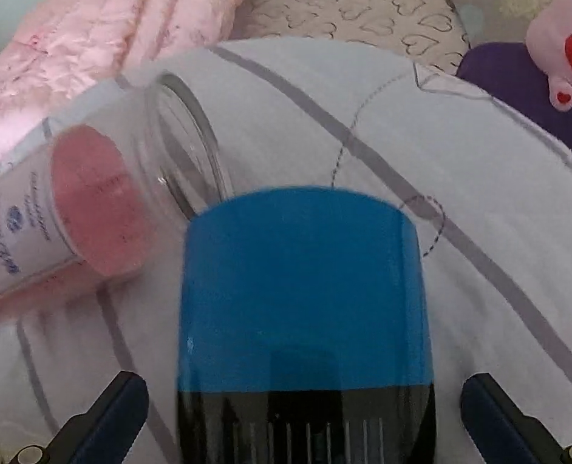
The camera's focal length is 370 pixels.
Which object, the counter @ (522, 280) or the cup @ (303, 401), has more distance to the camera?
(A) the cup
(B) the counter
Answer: B
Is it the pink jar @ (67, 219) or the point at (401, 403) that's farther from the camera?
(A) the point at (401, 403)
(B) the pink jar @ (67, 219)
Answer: B
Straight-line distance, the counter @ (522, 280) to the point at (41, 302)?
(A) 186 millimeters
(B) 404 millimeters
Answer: A
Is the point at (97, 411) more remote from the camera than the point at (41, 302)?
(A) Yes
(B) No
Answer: B
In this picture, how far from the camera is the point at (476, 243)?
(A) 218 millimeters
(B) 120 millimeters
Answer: B
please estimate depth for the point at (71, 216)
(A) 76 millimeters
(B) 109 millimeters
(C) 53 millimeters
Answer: B
